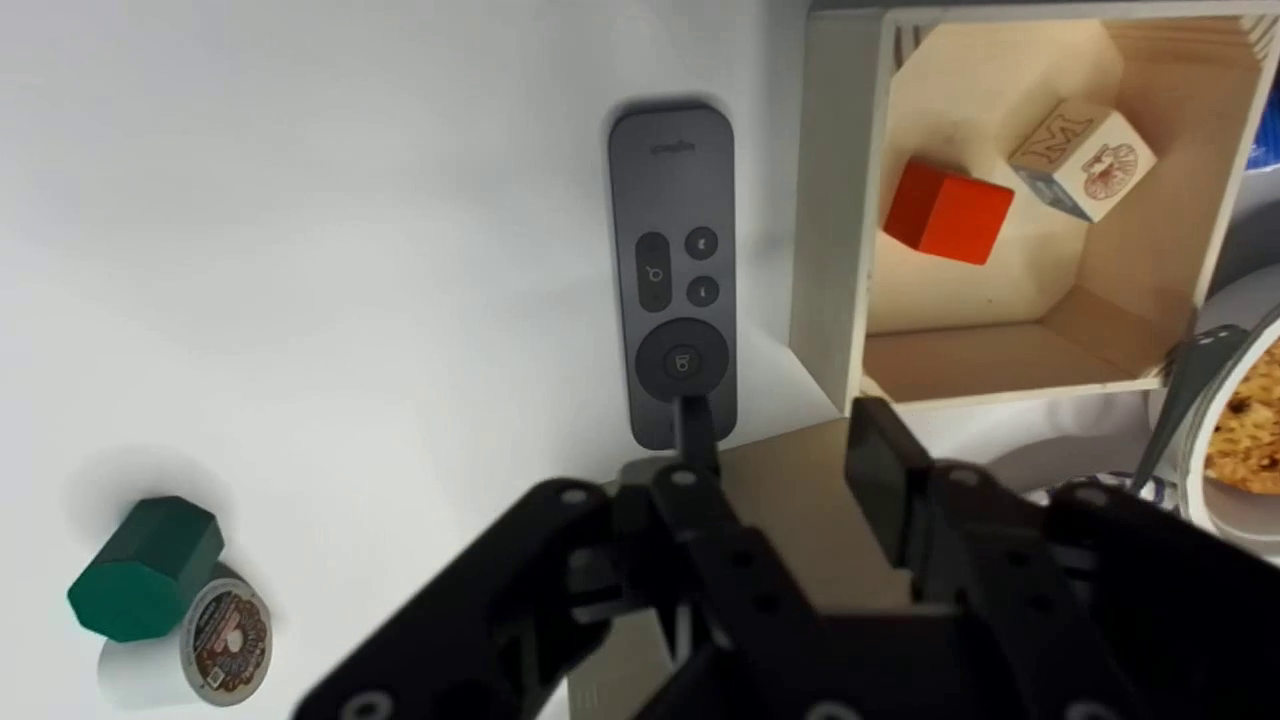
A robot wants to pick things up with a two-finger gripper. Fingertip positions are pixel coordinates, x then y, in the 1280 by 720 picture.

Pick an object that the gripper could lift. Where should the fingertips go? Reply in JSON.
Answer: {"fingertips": [[924, 275], [948, 134]]}

